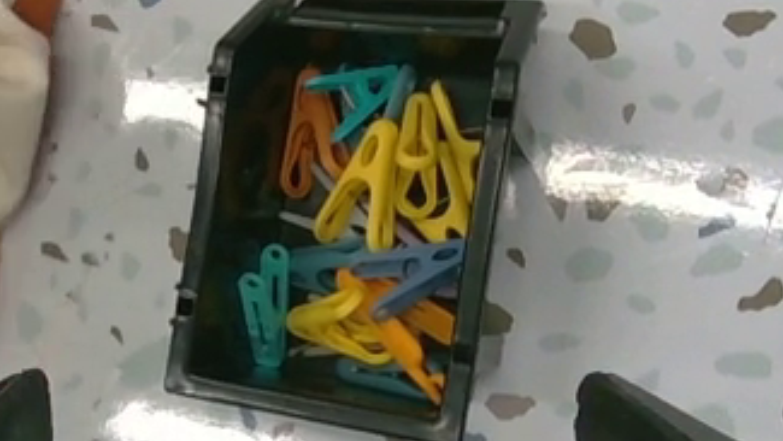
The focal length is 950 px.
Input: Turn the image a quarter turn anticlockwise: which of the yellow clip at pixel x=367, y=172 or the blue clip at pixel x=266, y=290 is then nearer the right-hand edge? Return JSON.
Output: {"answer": "the blue clip"}
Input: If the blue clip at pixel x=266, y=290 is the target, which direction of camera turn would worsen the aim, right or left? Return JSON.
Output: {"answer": "right"}
